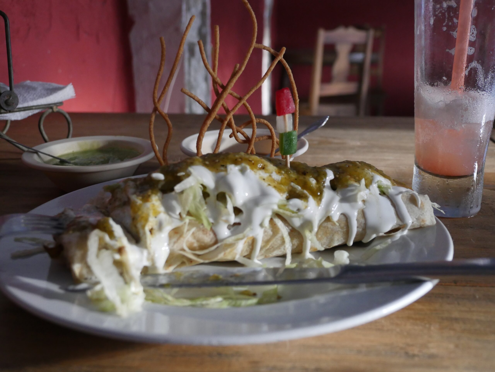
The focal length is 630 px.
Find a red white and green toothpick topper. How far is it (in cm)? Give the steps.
Position in the image: (286, 121)
Endpoints: (283, 89), (287, 159)
Size in the image = sqrt((287 - 283)^2 + (159 - 89)^2) = 70 px
Real size ≈ 4.8 cm
Depth = focal length * real size / size in the image = 630 * 4.8 / 70 = 43.2 cm
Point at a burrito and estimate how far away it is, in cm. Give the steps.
Position in the image: (229, 218)
Endpoints: (57, 242), (425, 197)
Size in the image = sqrt((425 - 57)^2 + (242 - 197)^2) = 371 px
Real size ≈ 22.5 cm
Depth = focal length * real size / size in the image = 630 * 22.5 / 371 = 38.2 cm
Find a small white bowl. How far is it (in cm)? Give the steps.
Position in the image: (89, 171)
Endpoints: (23, 162), (153, 154)
Size in the image = sqrt((153 - 23)^2 + (162 - 154)^2) = 130 px
Real size ≈ 10.2 cm
Depth = focal length * real size / size in the image = 630 * 10.2 / 130 = 49.4 cm
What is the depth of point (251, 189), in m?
0.384
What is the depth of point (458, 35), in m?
0.426
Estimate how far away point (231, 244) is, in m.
0.381
